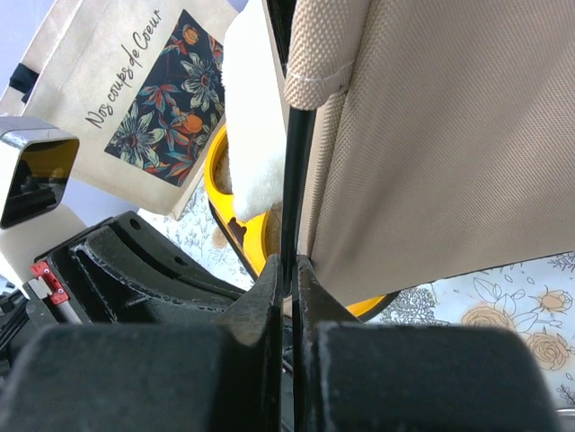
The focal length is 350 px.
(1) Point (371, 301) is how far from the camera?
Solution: around 35.2 centimeters
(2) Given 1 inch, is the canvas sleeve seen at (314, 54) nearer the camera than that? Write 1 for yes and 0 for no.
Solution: 0
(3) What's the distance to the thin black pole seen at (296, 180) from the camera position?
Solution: around 9.6 centimeters
